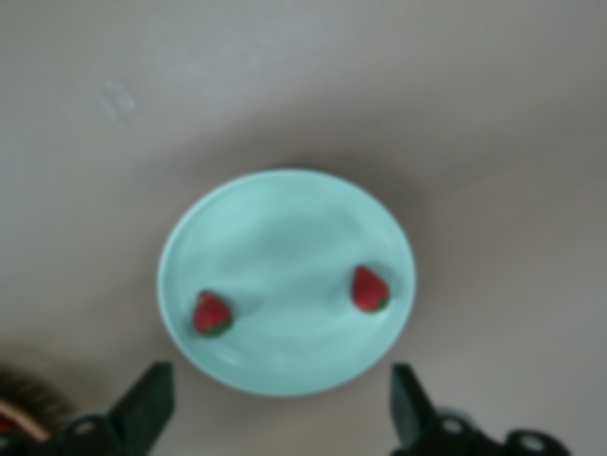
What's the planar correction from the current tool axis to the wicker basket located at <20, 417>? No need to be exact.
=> left: 218 mm, down: 96 mm
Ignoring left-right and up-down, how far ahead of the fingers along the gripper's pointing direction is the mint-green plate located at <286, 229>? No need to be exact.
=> 130 mm
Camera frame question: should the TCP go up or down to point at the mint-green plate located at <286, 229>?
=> up
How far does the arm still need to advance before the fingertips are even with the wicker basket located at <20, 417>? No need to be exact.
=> 119 mm
